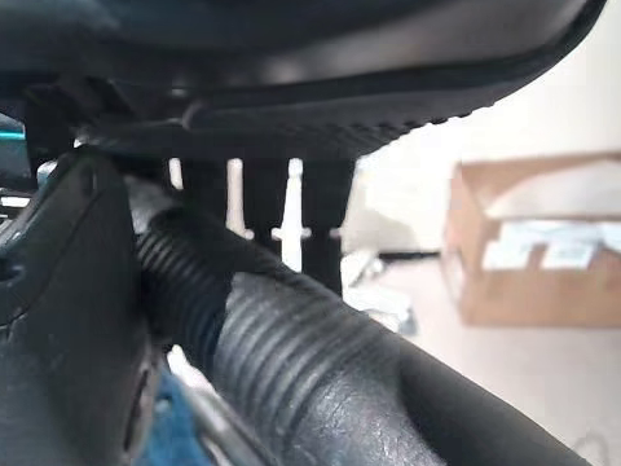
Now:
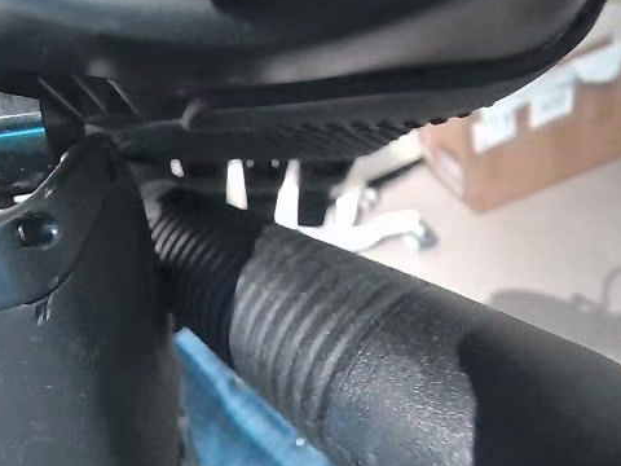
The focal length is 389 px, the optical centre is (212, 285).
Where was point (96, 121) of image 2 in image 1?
on the gripper
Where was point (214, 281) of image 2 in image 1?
moved
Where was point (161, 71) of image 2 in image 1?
on the gripper
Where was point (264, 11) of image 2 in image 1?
on the gripper
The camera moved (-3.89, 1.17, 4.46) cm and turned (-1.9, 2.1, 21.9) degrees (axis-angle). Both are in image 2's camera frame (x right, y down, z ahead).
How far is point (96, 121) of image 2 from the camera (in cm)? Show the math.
Match in image 1: it moves with the camera, so can't triangulate
Depth: about 6.4 cm
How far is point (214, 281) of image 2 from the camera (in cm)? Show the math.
Match in image 1: it moved, so can't triangulate
Depth: about 7.8 cm
